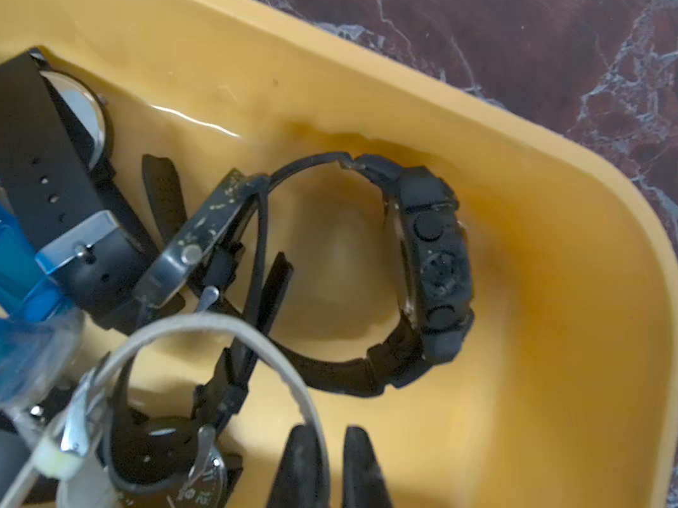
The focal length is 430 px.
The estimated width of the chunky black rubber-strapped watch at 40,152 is 33 mm.
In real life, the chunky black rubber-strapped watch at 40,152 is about 84 mm long.
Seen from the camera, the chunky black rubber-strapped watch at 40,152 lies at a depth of 121 mm.
